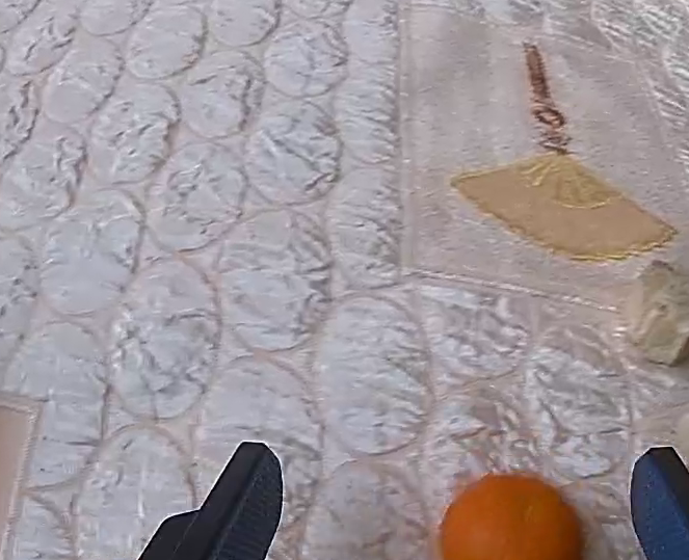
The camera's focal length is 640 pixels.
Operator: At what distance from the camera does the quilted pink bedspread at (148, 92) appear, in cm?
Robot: It's 21.1 cm away.
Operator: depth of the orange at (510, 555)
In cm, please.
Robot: Looks like 12.1 cm.
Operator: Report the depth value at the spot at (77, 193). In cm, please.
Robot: Looks like 18.7 cm.
